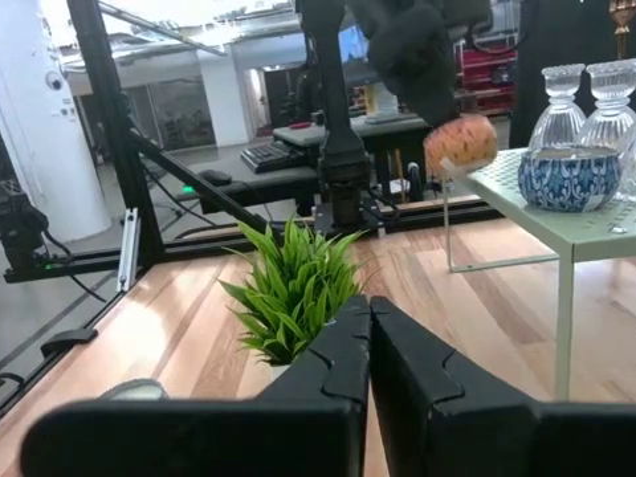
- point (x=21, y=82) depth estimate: 307.1cm
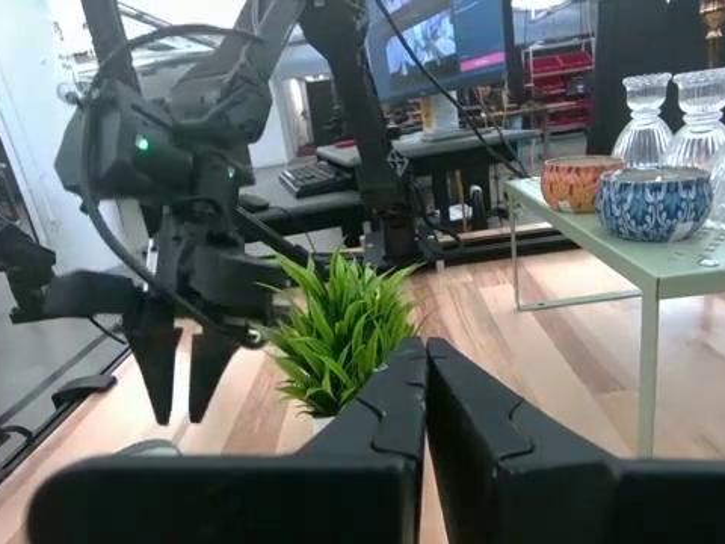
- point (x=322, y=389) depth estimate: 29.7cm
